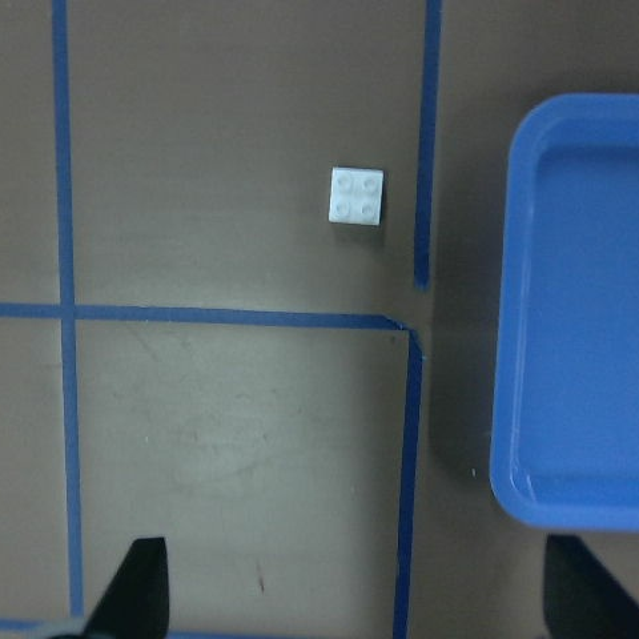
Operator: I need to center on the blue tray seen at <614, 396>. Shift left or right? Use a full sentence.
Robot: To bring the tool in line with the blue tray seen at <614, 396>, nudge it right.
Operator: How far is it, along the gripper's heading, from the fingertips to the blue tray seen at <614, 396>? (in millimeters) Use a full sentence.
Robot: The gripper's remaining advance to be level with the blue tray seen at <614, 396> is 258 mm.
